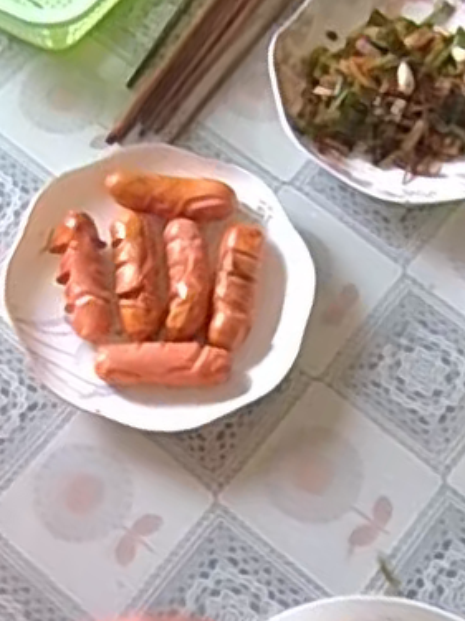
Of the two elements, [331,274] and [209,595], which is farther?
[331,274]

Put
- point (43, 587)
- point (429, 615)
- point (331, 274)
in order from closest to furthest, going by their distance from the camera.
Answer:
point (429, 615)
point (43, 587)
point (331, 274)

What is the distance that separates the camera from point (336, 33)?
76.8 centimetres

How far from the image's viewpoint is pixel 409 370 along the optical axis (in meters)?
0.68

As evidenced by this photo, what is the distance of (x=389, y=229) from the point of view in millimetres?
722

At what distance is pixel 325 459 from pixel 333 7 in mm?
358

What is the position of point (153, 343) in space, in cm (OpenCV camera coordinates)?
(-5.2, 2.2, 63.3)

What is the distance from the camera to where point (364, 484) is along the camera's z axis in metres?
0.64

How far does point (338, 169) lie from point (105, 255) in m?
0.18

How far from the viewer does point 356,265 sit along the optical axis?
0.71m

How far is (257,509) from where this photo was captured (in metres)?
0.63

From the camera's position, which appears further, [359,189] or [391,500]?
[359,189]

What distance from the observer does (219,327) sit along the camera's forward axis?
2.105 feet

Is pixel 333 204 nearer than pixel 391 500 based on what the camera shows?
No

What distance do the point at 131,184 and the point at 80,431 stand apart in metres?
0.17

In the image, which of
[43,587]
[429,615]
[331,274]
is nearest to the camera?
[429,615]

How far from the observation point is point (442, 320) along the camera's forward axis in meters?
0.70

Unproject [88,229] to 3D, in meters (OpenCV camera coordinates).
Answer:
(-0.097, -0.055, 0.651)

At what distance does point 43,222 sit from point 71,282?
0.170 feet

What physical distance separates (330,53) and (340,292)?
186 millimetres

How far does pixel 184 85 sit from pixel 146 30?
0.197 ft

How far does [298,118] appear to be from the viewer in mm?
718

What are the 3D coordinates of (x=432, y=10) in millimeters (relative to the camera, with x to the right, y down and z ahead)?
(156, -234, 774)
